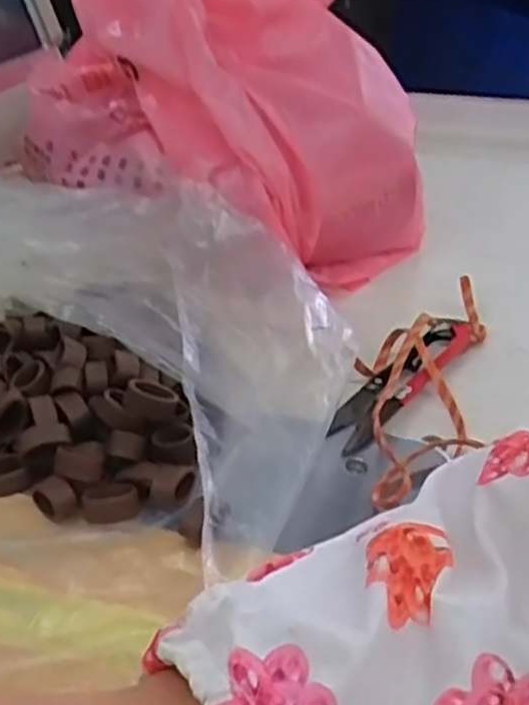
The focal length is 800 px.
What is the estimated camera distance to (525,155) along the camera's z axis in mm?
577

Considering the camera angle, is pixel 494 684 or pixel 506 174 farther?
pixel 506 174

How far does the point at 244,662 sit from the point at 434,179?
0.408 meters

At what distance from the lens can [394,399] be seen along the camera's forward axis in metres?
0.357

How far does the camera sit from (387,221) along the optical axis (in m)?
0.447

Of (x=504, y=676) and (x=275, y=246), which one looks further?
(x=275, y=246)

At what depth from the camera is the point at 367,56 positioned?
41.9cm

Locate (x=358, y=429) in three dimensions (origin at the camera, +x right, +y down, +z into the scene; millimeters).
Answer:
(41, 33, 348)

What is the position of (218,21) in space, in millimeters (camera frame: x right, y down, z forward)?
(-24, -175, 428)

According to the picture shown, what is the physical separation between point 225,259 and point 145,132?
0.344ft

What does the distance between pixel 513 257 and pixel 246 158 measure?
0.173 m

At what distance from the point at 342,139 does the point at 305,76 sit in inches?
1.60

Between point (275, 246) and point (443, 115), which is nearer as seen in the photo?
point (275, 246)

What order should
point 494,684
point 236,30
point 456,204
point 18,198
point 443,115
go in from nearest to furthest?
point 494,684
point 18,198
point 236,30
point 456,204
point 443,115

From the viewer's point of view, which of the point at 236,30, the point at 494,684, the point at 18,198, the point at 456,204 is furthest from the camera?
the point at 456,204

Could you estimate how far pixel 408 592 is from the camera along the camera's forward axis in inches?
7.89

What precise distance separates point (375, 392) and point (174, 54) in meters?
0.202

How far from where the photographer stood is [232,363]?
1.140 ft

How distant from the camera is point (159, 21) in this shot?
42.5cm

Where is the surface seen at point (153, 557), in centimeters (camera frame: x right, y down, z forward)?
(-4.0, 7.5, 28.8)

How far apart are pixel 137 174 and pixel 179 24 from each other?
0.081 m

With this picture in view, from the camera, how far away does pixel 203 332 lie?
1.158ft

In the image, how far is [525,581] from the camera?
0.198 meters
